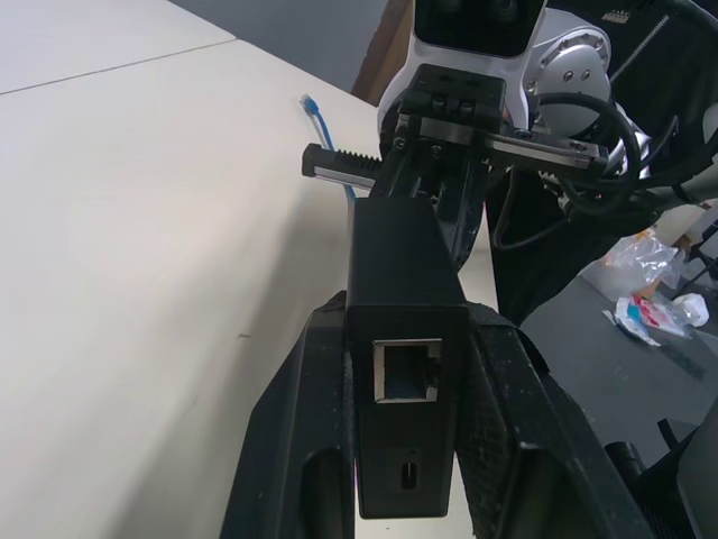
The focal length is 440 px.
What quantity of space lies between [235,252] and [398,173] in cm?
15.3

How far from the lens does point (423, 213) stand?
0.123m

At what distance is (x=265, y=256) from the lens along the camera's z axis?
0.950ft

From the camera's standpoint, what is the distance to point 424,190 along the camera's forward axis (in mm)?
168

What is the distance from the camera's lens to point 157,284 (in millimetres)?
233

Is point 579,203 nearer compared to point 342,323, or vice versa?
point 342,323

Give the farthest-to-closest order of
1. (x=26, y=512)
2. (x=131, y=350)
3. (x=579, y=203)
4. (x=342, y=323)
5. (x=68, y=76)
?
(x=68, y=76) → (x=579, y=203) → (x=131, y=350) → (x=26, y=512) → (x=342, y=323)

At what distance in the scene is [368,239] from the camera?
0.322 ft

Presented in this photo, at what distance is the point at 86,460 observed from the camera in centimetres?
16.0

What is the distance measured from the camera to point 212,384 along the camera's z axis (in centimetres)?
20.4

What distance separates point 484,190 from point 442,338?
9.9 cm

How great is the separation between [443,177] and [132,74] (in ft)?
1.225

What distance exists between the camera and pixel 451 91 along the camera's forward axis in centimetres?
15.3

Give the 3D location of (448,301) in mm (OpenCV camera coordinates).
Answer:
(15, 5, 74)

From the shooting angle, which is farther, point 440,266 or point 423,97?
point 423,97

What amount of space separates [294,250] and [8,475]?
19.5 centimetres

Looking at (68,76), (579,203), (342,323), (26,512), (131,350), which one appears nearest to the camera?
(342,323)

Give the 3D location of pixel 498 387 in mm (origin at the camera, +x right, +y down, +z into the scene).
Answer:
(20, 17, 64)

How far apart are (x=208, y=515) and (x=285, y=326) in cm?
10.7

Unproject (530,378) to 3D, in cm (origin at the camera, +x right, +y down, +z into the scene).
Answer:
(2.5, 1.6, 6.6)

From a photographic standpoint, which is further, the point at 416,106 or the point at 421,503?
the point at 416,106

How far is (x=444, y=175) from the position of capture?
0.538 ft

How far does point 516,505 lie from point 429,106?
12.7 centimetres
